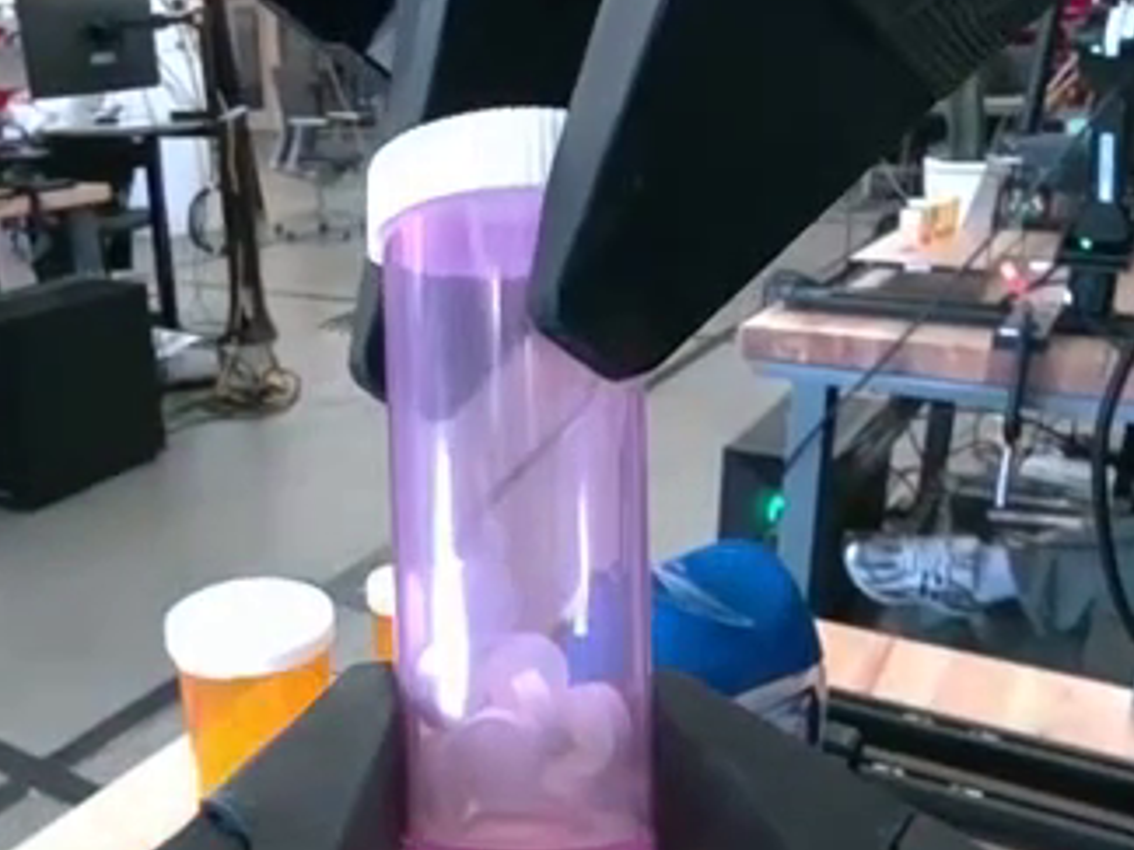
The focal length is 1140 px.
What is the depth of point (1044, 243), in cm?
166.7
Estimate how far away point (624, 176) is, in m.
0.091
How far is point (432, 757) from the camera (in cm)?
9.8
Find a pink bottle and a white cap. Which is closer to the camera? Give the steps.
Pink bottle: pixel (516, 431), depth ≈ 9.9 cm
White cap: pixel (253, 624), depth ≈ 30.8 cm
Comparison: 9.9 < 30.8
Answer: pink bottle
